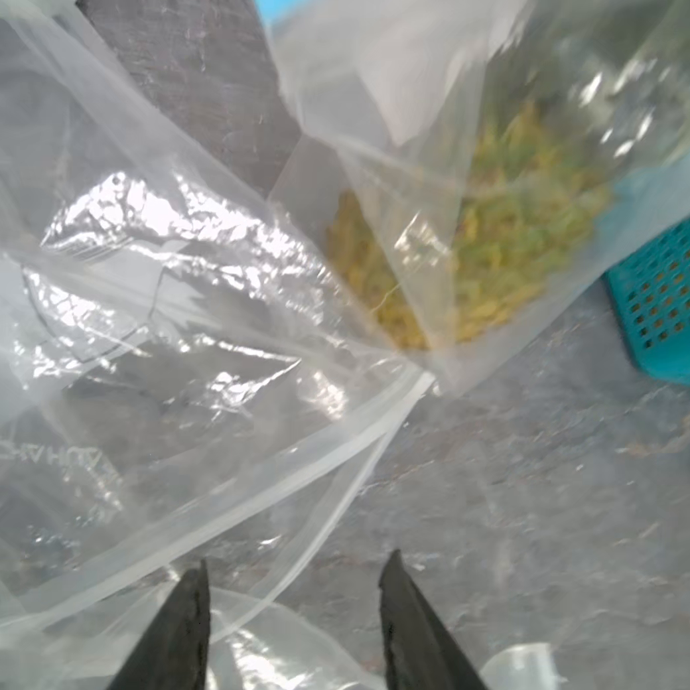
How far are you from the pineapple @ (519,246)? Measure from the fingertips.
1. 8.6 cm
2. 15.7 cm
3. 4.7 cm
-> 2. 15.7 cm
